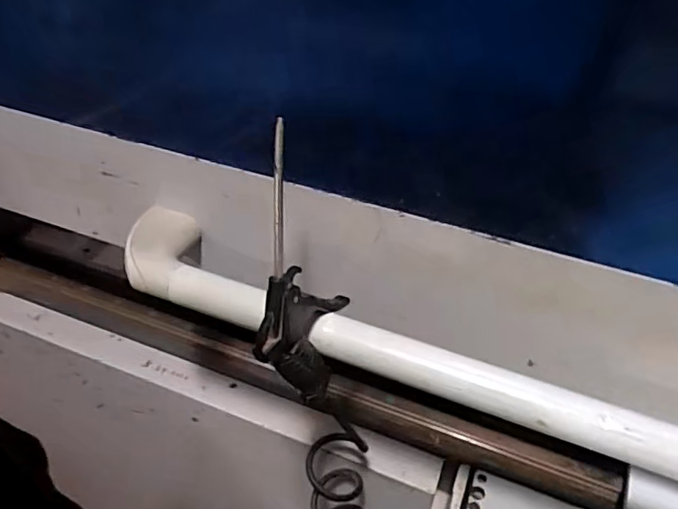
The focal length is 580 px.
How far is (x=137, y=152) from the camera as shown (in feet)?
1.704

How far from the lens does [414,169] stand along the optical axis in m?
0.524

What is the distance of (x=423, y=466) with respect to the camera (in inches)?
27.10

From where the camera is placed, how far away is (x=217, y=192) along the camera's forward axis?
50.8 centimetres

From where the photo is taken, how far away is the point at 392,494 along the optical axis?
2.274ft

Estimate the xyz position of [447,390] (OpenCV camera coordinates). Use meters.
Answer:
(0.080, 0.100, 0.424)

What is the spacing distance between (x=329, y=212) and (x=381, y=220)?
4.2 cm

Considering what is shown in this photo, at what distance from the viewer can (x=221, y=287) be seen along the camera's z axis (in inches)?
18.62

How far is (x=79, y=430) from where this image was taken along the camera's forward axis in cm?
92.0

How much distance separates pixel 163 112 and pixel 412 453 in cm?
49.1

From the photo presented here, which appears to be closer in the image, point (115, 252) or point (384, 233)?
point (384, 233)

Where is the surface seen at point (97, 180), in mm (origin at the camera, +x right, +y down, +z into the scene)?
(-239, -74, 567)

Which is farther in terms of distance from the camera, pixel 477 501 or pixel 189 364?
pixel 189 364

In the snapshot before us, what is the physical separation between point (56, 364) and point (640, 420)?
0.779m

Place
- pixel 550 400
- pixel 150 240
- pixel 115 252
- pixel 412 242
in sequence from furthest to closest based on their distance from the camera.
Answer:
pixel 115 252
pixel 150 240
pixel 412 242
pixel 550 400

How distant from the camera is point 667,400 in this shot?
1.465 ft

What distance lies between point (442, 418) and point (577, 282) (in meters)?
0.350

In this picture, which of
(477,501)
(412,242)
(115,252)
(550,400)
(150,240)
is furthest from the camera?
(115,252)

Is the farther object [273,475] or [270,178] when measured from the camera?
[273,475]

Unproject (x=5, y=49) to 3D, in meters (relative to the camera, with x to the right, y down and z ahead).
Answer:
(-0.294, -0.181, 0.506)

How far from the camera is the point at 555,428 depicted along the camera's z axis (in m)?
0.401

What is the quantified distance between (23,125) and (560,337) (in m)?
0.532

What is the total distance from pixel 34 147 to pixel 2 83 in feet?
0.222
